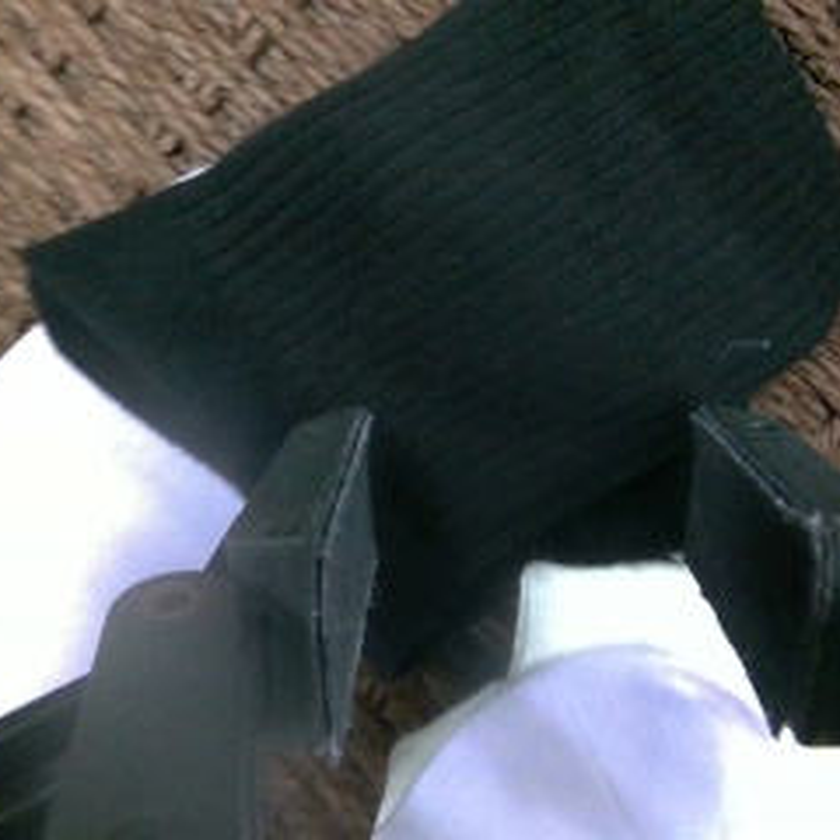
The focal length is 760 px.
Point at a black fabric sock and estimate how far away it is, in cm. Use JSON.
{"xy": [533, 239], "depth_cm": 11.3}
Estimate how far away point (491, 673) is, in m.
0.15
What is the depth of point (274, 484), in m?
0.08
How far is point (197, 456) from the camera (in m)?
0.13
